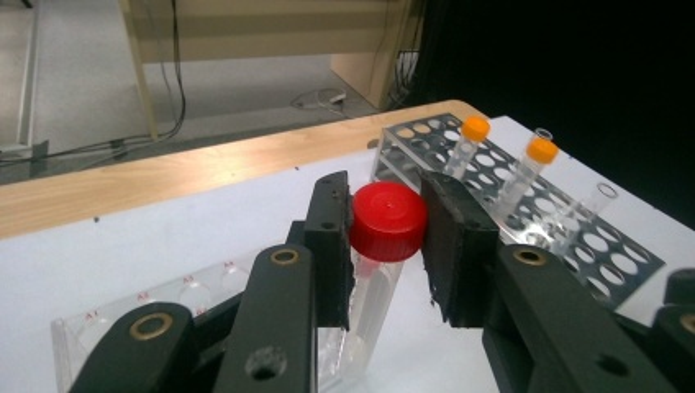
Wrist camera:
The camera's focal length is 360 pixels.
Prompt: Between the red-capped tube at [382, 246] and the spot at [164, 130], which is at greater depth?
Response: the spot at [164, 130]

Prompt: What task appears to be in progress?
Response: Handling a capped tube with a gripper

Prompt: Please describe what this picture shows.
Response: A black gripper holds a clear tube by its red cap above a white-covered table, with a clear plastic plate and a perforated rack containing tubes nearby.

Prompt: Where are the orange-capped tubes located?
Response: In the perforated rack

